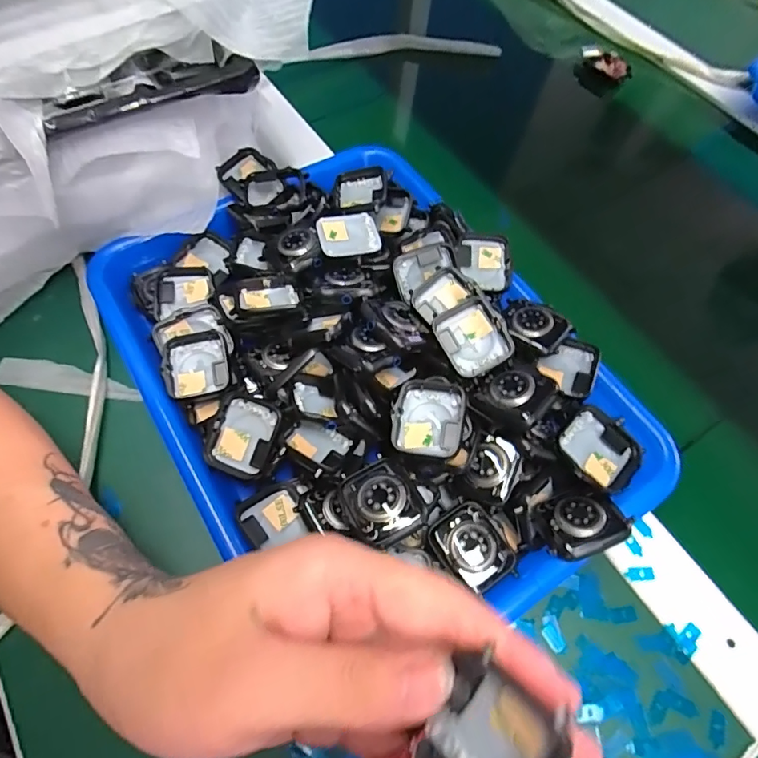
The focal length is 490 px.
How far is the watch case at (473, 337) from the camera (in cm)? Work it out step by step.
Opposite edges: (456, 306), (492, 369)
Real span ≈ 4.3 cm
Apparent span = √((492 - 456)² + (369 - 306)²) = 73 px
Distance from the camera = focal length × real span / apparent span = 490 × 4.3 / 73 = 28.9 cm
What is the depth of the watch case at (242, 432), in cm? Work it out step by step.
Opposite edges: (254, 399), (230, 475)
Real span ≈ 4.5 cm
Apparent span = √((254 - 230)² + (475 - 399)²) = 80 px
Distance from the camera = focal length × real span / apparent span = 490 × 4.5 / 80 = 27.6 cm
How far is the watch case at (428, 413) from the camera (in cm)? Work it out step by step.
Opposite edges: (434, 377), (434, 458)
Real span ≈ 4.4 cm
Apparent span = 458 - 377 = 81 px
Distance from the camera = focal length × real span / apparent span = 490 × 4.4 / 81 = 26.6 cm
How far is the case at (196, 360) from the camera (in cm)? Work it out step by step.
Opposite edges: (196, 332), (196, 398)
Real span ≈ 4.0 cm
Apparent span = 398 - 332 = 66 px
Distance from the camera = focal length × real span / apparent span = 490 × 4.0 / 66 = 29.7 cm
